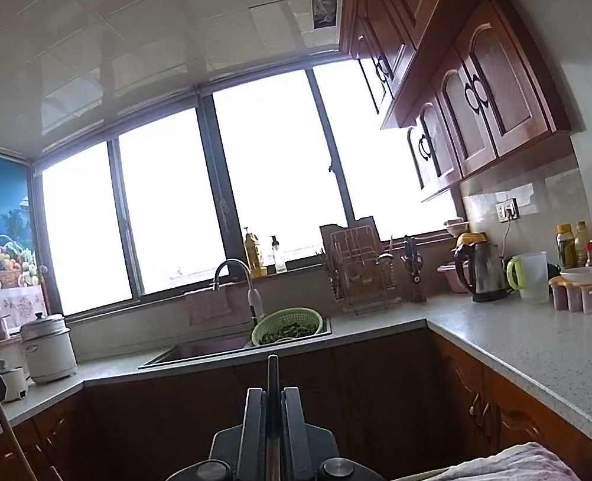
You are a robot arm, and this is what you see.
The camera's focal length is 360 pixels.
For the spot at pixel <160, 225> and the spot at pixel <360, 428>, which is farther from the camera? Format: JSON Answer: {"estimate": "spot at pixel <160, 225>"}
Give an estimate of the distance between the spot at pixel <272, 57> and the spot at pixel <460, 100>. [metres] Round it. Format: JSON Answer: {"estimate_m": 1.3}
Which is at a greater distance from the camera, the spot at pixel <272, 57> or the spot at pixel <460, 100>? Format: JSON Answer: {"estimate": "spot at pixel <272, 57>"}
